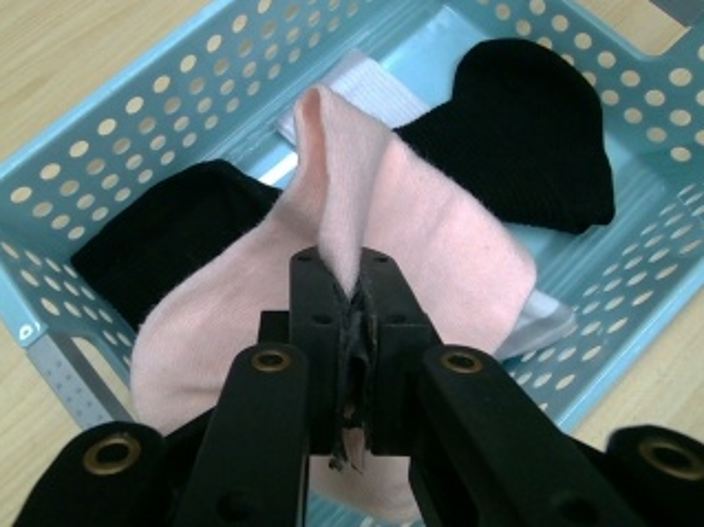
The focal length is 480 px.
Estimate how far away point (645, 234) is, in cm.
23.3
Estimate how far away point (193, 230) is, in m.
0.253
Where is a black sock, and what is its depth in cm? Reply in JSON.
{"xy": [510, 137], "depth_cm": 24.8}
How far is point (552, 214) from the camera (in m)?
0.237
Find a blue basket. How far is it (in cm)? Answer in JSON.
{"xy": [186, 111], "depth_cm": 23.4}
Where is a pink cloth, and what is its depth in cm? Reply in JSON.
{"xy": [332, 214], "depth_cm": 10.8}
